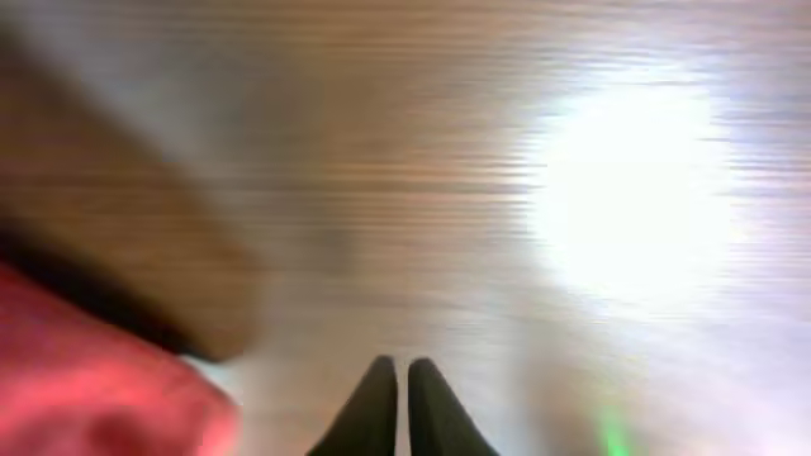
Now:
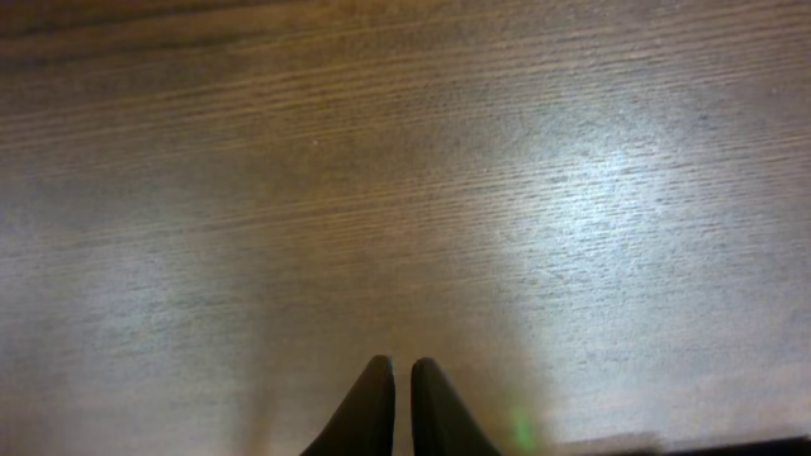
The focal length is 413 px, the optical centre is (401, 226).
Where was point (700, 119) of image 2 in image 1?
out of view
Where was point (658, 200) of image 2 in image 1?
out of view
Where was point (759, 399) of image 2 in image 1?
out of view
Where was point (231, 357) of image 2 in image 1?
hidden
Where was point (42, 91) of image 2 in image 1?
out of view
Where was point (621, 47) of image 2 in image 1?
out of view
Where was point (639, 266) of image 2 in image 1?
out of view
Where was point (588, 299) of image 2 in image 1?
out of view
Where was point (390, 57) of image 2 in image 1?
out of view
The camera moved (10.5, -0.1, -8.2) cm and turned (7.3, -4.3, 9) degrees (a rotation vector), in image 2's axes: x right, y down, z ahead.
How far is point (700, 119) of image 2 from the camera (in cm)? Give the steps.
Same point in image 1: out of view, so can't triangulate
Estimated depth ≈ 15.5 cm
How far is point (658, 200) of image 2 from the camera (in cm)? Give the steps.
Same point in image 1: out of view, so can't triangulate
Estimated depth ≈ 17.4 cm
